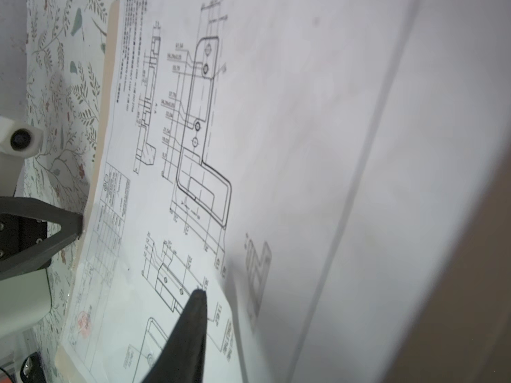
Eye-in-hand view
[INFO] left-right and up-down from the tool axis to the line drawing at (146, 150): left 5.3 centimeters / up 3.3 centimeters
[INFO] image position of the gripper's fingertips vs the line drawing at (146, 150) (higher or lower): lower
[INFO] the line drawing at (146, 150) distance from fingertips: 9.8 centimeters
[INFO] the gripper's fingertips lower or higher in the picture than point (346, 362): higher
